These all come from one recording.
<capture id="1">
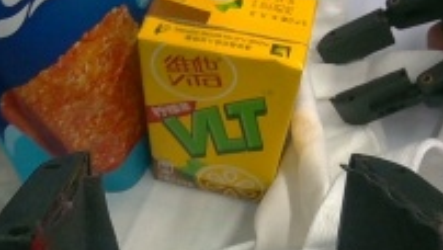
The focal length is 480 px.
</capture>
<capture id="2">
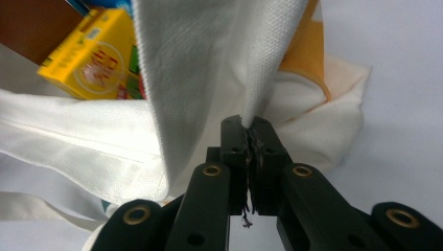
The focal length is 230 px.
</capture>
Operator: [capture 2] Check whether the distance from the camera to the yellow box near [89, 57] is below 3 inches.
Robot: no
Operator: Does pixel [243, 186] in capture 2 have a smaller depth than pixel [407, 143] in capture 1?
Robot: yes
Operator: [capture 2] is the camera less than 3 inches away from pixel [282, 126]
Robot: no
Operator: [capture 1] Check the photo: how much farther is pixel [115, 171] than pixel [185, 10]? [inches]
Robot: roughly 2.1 inches
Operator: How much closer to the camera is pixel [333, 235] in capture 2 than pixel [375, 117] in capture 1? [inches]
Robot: 8.5 inches
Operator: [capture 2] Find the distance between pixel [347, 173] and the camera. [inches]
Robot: roughly 6.1 inches
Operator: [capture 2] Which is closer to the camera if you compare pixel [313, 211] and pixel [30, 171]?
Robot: pixel [313, 211]
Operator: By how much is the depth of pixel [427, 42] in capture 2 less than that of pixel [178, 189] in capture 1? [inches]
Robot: 3.3 inches
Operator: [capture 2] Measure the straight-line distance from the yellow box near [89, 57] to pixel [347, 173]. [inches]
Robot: roughly 7.4 inches
